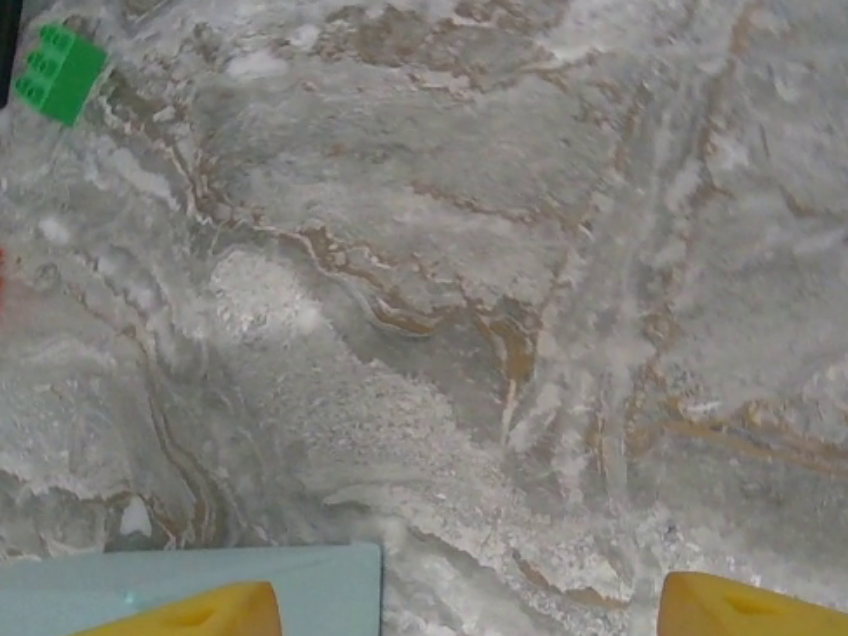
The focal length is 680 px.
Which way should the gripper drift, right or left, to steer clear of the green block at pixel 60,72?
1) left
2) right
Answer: 2
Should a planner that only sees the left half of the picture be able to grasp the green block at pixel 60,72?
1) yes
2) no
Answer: 1
